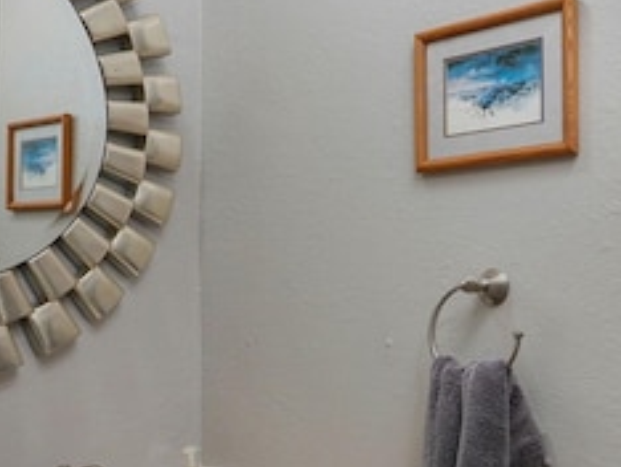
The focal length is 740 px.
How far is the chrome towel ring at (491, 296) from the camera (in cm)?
124.2
